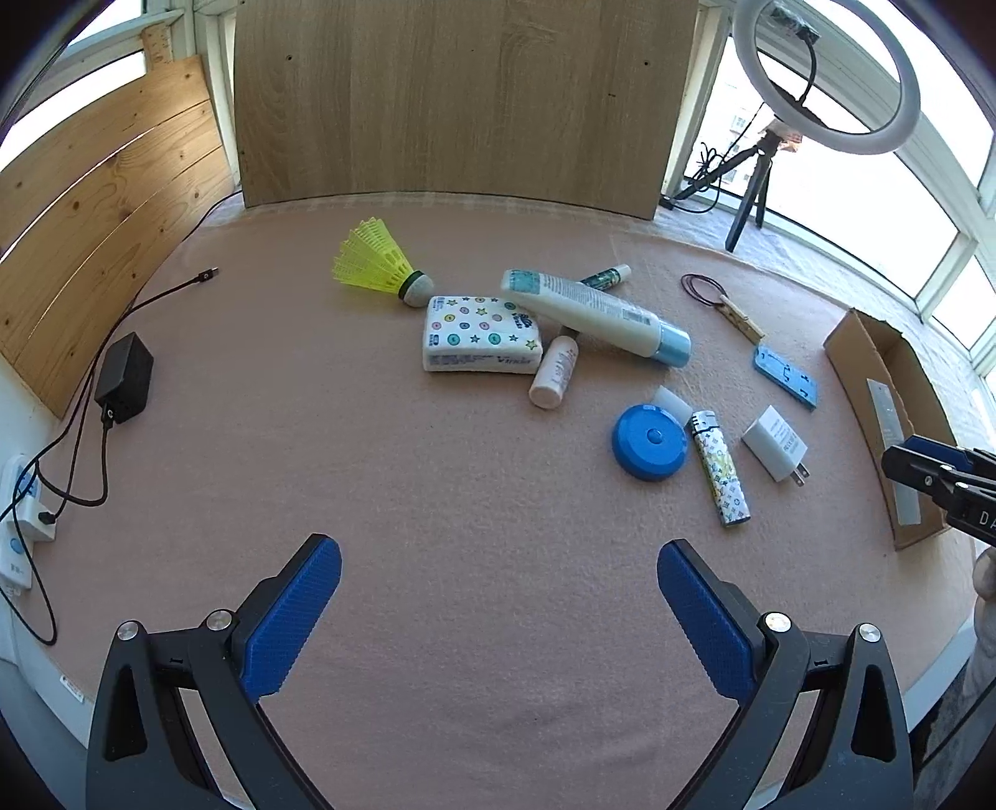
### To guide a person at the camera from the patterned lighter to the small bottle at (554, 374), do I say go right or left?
left

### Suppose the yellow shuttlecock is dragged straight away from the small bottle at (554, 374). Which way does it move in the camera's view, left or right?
left

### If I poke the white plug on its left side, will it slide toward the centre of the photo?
no

